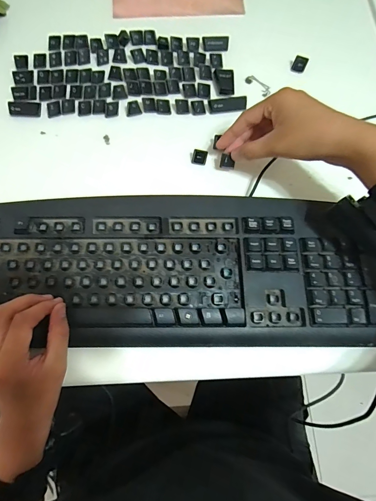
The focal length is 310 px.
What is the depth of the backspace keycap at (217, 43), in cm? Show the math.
Endpoints: (202, 44), (228, 44)
Physical size ~ 3.8 cm
Size in the image = 228 - 202 = 26 px
Depth = focal length * physical size / size in the image = 310 * 3.8 / 26 = 45.3 cm
